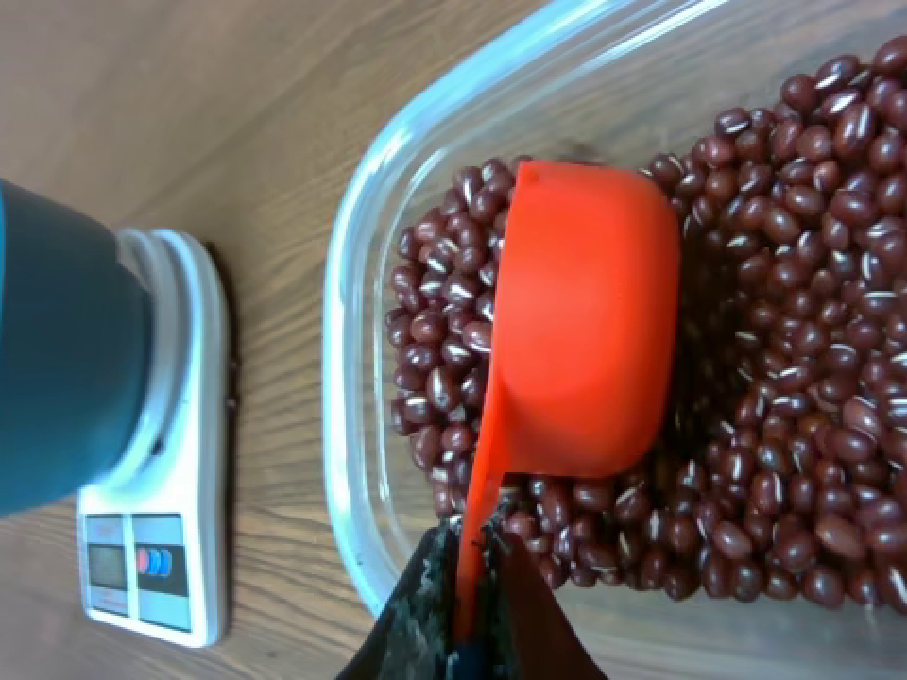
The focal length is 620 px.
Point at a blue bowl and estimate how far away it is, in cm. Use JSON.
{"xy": [33, 386], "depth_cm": 24.4}
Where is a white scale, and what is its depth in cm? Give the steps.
Pixel: (150, 507)
Opposite edges: (150, 634), (157, 230)
Size in pixels = √((157 − 150)² + (634 − 230)²) = 404 px
True size ≈ 21.1 cm
Depth = focal length × true size ÷ size in pixels = 620 × 21.1 ÷ 404 = 32.4 cm
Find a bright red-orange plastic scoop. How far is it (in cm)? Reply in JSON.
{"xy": [592, 248], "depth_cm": 10.3}
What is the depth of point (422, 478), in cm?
13.7
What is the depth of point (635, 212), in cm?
10.8
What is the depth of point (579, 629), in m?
0.17
